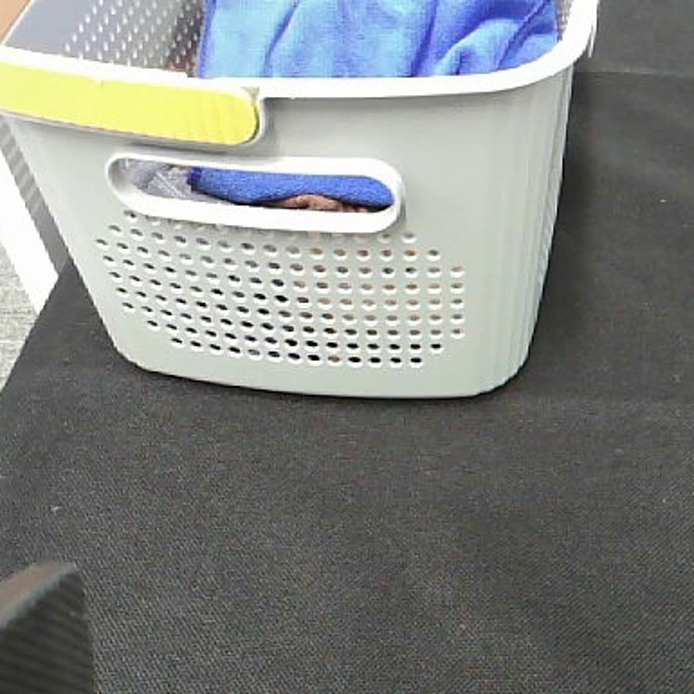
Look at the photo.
shift to point the jaws at the yellow strip at <110, 94>: left 12 centimetres, up 6 centimetres
the yellow strip at <110, 94> approach-axis distance ahead of gripper: 24 centimetres
